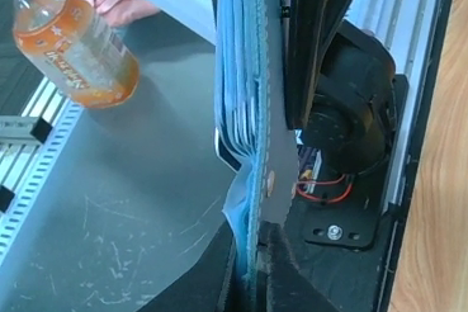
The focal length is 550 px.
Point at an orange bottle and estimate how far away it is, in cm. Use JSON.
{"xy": [70, 45], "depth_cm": 64.6}
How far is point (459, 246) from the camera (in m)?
0.460
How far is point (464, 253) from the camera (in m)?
0.456
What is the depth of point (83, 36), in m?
0.650
